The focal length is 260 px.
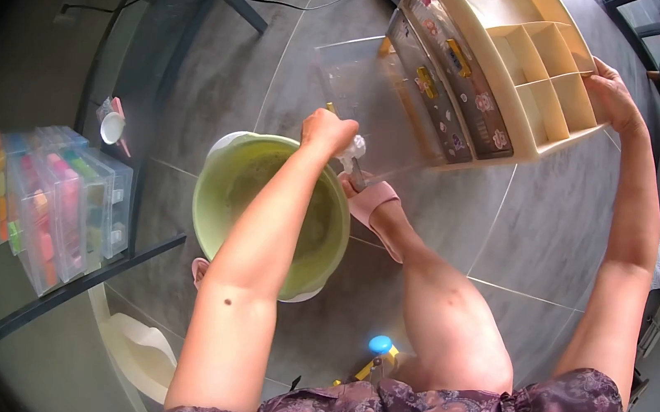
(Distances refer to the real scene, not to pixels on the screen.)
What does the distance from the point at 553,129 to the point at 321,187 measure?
0.428m

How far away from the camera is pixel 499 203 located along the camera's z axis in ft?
1.690

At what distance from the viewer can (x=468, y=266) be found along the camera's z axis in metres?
0.555

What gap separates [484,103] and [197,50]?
650mm

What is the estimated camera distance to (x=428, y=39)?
0.265m

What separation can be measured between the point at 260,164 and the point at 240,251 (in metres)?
0.336

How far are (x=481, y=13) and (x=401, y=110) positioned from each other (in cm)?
26.0

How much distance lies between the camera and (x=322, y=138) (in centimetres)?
30.4

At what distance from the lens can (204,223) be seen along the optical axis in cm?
48.3

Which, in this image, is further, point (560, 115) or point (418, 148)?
point (418, 148)

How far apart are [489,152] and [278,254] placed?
0.269m

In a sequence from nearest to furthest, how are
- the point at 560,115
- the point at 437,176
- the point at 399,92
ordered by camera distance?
the point at 560,115 → the point at 399,92 → the point at 437,176

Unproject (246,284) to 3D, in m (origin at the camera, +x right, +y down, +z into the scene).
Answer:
(-0.074, 0.068, 0.209)

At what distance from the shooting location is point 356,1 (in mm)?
436

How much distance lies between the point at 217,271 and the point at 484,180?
56.6 centimetres

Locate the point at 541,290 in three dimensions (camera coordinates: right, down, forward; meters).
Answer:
(0.621, 0.252, 0.533)

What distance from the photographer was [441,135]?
35.5cm

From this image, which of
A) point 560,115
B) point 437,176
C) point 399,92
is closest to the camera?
point 560,115

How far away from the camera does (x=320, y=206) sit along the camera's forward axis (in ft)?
1.742

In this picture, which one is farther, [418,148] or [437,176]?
[437,176]

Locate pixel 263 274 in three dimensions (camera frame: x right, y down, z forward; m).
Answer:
(-0.061, 0.063, 0.223)

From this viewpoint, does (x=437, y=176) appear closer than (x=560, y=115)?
No

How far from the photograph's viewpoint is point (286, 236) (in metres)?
0.252
